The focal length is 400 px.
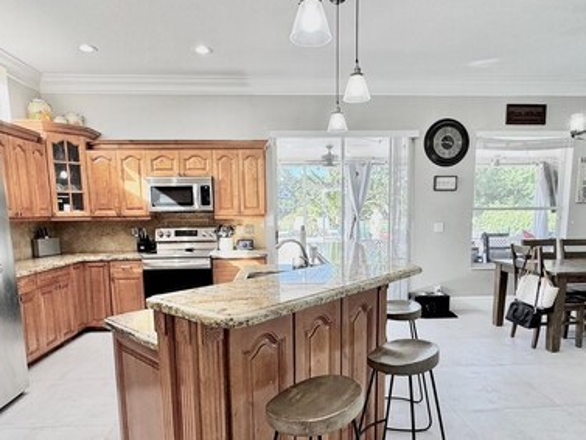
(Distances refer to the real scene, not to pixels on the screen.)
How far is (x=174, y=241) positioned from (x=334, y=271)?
3.36 meters

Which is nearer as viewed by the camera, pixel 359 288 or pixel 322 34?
pixel 359 288

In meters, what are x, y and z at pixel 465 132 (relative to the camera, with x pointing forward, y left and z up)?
(5.22, -2.19, 1.06)

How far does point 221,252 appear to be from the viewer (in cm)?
461

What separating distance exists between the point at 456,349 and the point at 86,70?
16.1 ft

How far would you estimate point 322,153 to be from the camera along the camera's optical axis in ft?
17.6

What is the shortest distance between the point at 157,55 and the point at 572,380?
4.74 m

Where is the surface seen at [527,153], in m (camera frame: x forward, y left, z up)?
(5.38, -3.09, 0.84)

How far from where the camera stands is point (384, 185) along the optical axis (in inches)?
214

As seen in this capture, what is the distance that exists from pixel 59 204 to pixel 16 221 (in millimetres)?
475

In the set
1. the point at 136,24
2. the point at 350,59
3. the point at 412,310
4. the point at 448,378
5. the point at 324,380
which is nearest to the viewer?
the point at 324,380

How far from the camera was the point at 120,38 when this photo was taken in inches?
153

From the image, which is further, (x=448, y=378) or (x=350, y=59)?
(x=350, y=59)

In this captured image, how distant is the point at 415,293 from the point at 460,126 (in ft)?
7.14

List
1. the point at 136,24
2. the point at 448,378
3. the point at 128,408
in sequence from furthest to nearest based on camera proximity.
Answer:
the point at 136,24 → the point at 448,378 → the point at 128,408

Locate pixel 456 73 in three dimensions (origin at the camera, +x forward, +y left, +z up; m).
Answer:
(4.91, -1.91, 1.66)

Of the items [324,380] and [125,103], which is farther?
[125,103]

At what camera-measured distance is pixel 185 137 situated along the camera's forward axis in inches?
200

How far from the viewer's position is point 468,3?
327 cm

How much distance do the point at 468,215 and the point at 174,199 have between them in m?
3.68

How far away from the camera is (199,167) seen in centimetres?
480

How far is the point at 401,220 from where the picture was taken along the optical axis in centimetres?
530

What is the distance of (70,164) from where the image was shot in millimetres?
4594
